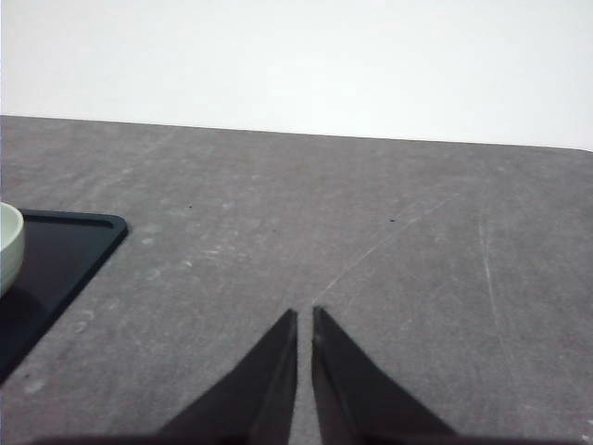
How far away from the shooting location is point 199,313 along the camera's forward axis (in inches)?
12.66

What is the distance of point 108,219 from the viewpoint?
1.396 ft

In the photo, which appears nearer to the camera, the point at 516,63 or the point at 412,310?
the point at 412,310

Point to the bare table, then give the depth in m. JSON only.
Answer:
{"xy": [371, 251], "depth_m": 0.409}

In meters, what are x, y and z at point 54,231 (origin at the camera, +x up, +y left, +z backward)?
(-0.010, 0.243, -0.409)

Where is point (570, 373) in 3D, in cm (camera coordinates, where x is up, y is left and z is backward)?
(-10.3, -18.1, -28.6)

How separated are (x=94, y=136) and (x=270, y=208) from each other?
36.6 centimetres

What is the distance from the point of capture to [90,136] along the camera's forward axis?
2.180ft

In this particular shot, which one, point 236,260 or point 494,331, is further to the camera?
point 236,260

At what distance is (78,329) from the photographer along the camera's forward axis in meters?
0.302

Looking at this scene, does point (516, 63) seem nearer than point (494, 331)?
No

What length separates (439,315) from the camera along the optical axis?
13.07 inches

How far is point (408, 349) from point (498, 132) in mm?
537

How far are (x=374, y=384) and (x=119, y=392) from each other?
0.229 meters

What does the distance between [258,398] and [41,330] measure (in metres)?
0.282

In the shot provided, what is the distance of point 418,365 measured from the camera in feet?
0.940

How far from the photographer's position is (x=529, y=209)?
50.3 centimetres

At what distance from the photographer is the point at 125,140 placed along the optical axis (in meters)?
0.658
